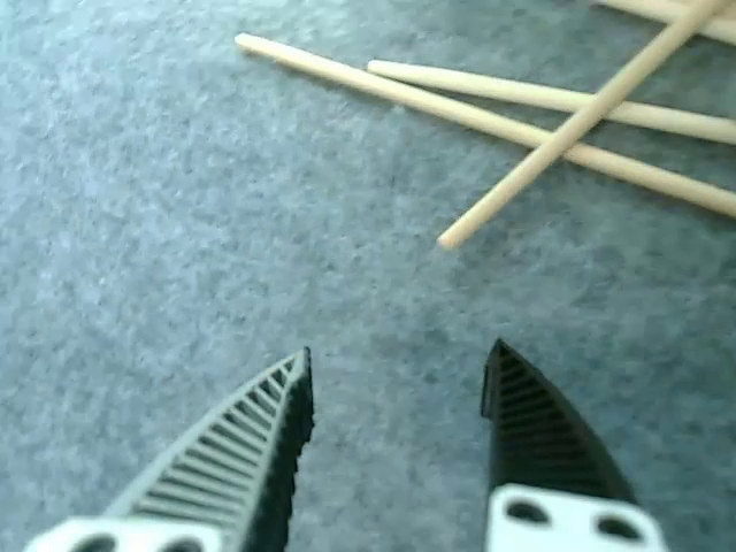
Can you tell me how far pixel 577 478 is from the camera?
84 mm

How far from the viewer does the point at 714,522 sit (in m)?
0.12

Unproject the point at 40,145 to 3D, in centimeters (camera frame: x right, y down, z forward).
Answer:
(-12.0, -4.9, 19.3)

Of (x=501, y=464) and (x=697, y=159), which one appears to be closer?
(x=501, y=464)

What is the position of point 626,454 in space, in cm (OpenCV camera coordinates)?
(6.4, 4.4, 12.8)

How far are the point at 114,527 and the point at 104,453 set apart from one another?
11.1 cm

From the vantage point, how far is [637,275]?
0.13m

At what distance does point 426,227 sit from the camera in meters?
0.15

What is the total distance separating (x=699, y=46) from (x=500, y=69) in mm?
51

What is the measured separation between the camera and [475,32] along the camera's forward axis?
15.3 cm

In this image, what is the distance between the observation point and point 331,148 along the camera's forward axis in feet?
0.53

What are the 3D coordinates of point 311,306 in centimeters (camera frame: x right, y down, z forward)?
(-1.6, 0.9, 15.5)

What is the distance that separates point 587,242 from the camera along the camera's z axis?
0.14 m

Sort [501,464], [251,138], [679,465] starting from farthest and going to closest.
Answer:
[251,138], [679,465], [501,464]

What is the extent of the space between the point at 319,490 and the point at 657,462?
8.8 cm

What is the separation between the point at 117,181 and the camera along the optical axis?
181mm

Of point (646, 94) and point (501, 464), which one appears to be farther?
point (646, 94)

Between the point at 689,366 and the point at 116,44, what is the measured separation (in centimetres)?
20.9

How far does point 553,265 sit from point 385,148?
59mm

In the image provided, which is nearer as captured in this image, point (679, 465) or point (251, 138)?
point (679, 465)

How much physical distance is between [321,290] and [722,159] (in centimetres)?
11.1

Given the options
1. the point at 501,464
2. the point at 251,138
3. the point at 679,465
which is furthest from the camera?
the point at 251,138

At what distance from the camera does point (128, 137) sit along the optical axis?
18.2 centimetres
